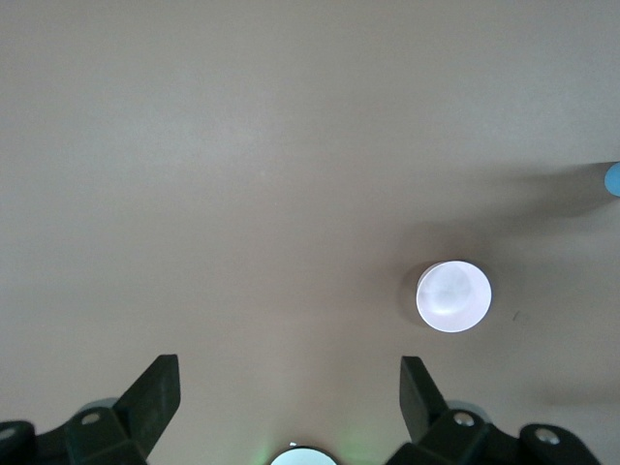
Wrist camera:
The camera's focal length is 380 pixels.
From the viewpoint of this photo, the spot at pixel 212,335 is 26.3 inches away.
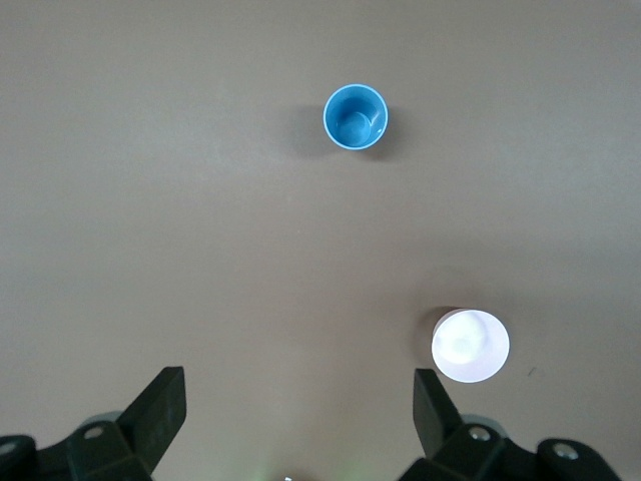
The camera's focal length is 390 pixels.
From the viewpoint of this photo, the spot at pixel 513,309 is 24.9 inches away.
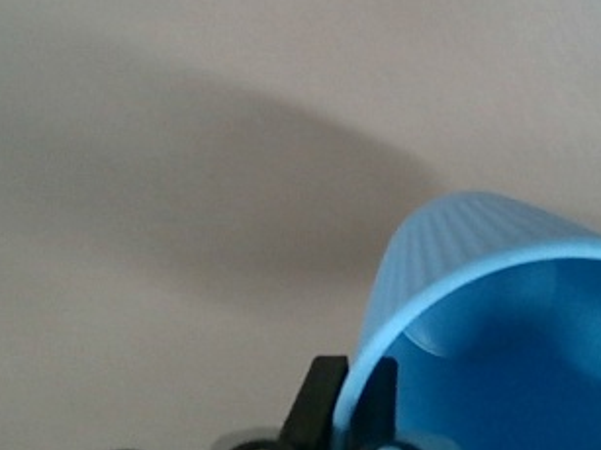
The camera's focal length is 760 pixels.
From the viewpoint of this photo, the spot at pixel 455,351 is 10.0 inches away.
